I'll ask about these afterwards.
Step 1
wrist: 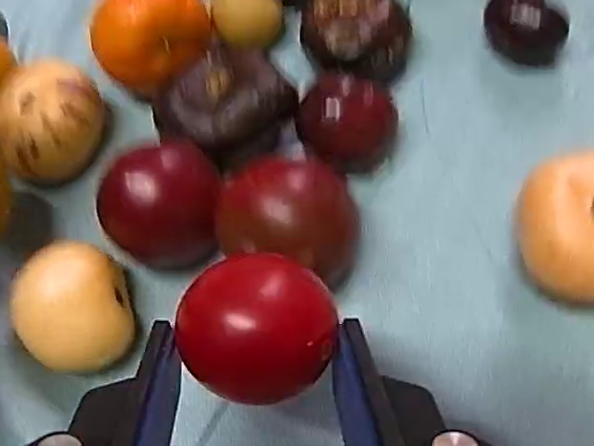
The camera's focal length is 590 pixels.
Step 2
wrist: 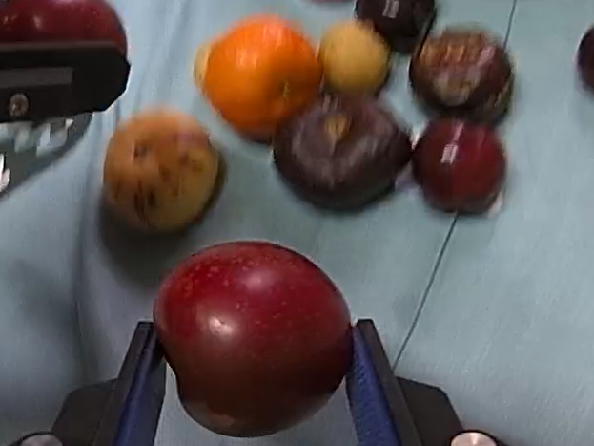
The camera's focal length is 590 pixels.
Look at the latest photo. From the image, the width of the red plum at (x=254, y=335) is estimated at 36 mm.
